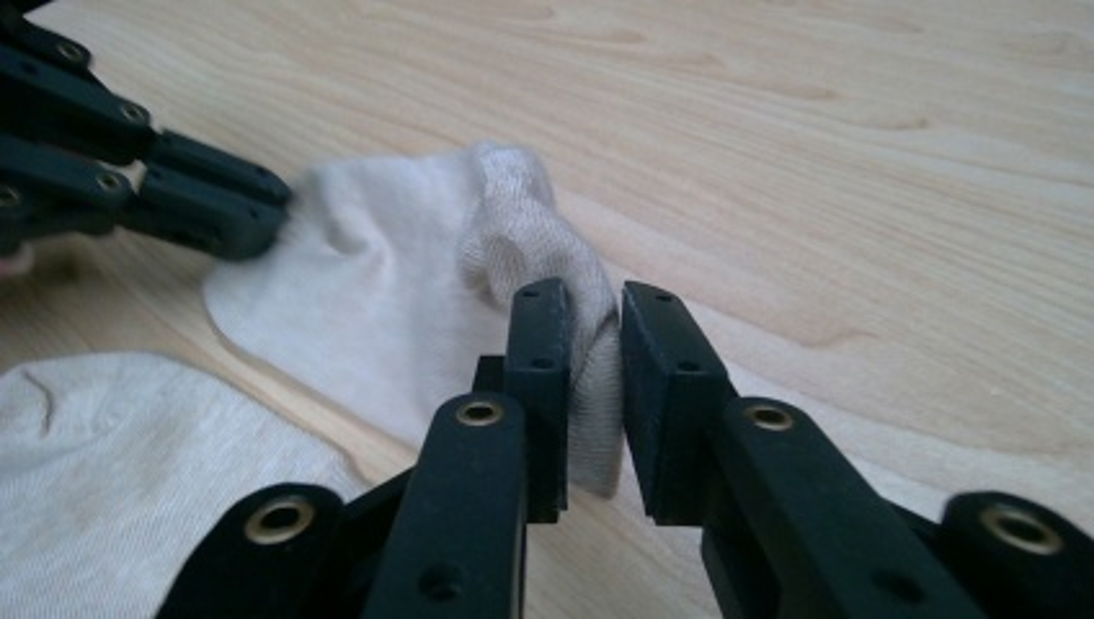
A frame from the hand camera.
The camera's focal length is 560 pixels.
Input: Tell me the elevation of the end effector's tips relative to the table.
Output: The tips are 3.9 cm up.
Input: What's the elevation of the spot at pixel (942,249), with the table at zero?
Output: Its height is 0.0 cm.
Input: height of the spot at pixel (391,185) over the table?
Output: Its height is 1.5 cm.
